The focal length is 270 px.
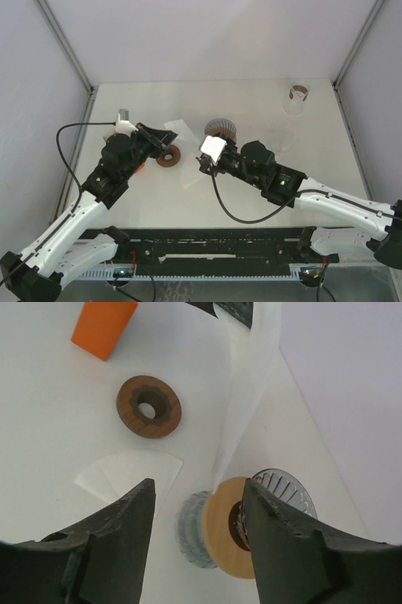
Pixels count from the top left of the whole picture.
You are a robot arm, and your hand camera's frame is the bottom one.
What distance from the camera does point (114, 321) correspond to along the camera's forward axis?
1.134ft

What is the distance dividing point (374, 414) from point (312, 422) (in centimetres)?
13.3

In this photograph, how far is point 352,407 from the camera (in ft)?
1.919

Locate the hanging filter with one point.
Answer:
[248,384]

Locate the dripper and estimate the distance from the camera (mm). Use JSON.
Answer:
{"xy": [226, 524], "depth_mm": 309}

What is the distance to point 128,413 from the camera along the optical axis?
0.382 m

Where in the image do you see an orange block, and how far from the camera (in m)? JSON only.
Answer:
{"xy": [104, 326], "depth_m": 0.356}

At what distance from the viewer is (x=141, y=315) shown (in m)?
0.483

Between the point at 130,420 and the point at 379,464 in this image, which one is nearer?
the point at 130,420

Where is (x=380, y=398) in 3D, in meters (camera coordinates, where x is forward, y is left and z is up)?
(0.540, -0.363, 0.110)

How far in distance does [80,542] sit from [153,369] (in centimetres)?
43.0

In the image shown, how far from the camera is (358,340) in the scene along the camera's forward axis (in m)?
0.543

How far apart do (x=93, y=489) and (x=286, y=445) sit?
0.400 m

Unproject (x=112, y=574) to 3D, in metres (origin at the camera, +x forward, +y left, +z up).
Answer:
(0.077, 0.025, -0.034)

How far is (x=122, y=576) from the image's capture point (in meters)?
0.087

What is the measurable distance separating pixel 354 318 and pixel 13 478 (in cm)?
64.7

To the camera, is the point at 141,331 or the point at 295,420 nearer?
the point at 141,331

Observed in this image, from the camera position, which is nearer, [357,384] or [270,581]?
[270,581]

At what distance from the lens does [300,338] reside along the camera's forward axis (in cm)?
63.6

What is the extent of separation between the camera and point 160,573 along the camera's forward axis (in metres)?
0.360
